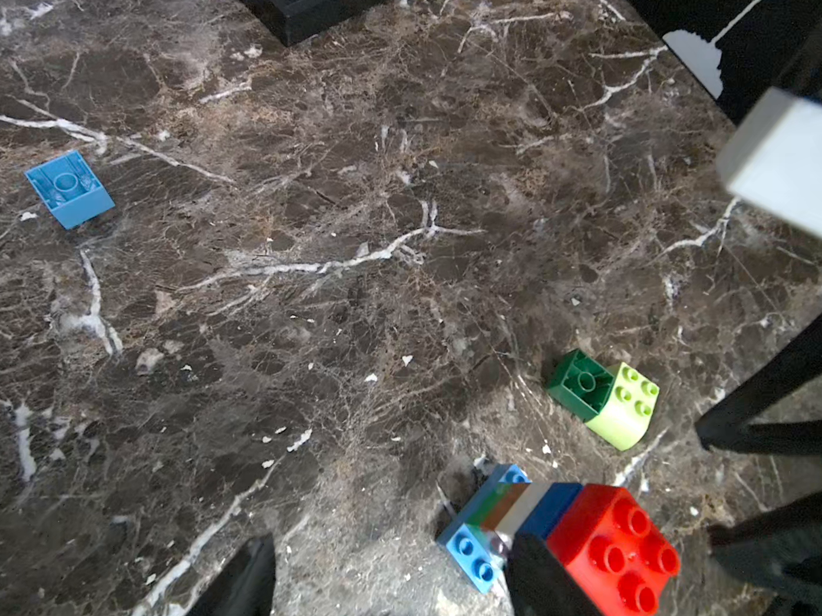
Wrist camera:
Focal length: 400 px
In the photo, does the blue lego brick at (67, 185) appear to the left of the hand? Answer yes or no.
yes

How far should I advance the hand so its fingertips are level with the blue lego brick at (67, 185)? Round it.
20 centimetres

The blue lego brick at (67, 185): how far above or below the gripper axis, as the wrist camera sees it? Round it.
up: 5 centimetres

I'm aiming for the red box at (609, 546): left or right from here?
right

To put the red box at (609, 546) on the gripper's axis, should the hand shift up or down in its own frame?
down

